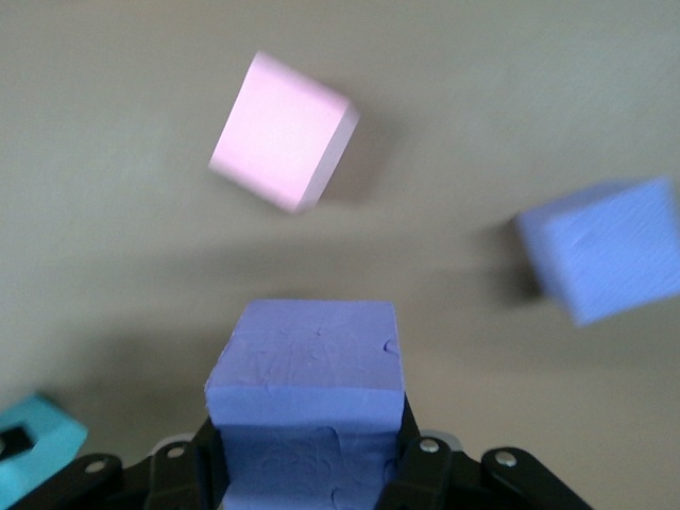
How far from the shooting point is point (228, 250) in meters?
0.305

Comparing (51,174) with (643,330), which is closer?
(643,330)

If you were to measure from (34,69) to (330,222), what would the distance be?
0.813 feet

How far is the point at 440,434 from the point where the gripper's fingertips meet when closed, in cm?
15.2

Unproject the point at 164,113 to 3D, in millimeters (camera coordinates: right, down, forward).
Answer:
(-128, -103, 294)

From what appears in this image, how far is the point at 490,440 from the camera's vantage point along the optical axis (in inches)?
11.72

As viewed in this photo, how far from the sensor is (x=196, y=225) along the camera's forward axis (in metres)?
0.306

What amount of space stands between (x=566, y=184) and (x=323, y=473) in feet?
0.763

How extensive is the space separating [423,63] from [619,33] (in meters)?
0.117

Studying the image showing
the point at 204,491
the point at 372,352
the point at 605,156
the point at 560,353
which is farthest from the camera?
the point at 560,353

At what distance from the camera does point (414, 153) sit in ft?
0.903

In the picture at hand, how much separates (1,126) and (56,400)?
22.8 centimetres

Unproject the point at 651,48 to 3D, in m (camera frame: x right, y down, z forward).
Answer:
(0.185, -0.125, 0.245)

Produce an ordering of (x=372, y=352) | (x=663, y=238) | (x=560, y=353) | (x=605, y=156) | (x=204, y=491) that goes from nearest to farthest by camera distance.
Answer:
(x=204, y=491)
(x=372, y=352)
(x=663, y=238)
(x=605, y=156)
(x=560, y=353)

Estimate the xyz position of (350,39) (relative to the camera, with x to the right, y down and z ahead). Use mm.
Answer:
(5, -142, 267)

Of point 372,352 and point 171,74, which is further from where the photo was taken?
point 171,74

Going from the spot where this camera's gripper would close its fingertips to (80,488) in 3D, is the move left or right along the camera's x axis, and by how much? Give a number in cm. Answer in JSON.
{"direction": "left", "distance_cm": 5.1}

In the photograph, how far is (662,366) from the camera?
0.276 metres

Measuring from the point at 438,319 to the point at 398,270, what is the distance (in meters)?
0.045

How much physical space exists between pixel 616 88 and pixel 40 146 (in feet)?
1.331

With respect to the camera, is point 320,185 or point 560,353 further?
point 560,353

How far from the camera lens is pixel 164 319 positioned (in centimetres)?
32.4

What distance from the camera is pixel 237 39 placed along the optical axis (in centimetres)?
27.7

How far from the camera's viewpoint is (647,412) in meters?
0.282

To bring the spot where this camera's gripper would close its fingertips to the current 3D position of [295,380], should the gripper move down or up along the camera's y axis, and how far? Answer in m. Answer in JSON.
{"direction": "up", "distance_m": 0.022}

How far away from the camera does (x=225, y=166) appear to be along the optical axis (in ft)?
0.765

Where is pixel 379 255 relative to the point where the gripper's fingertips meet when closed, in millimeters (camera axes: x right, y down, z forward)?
(37, -61, 127)
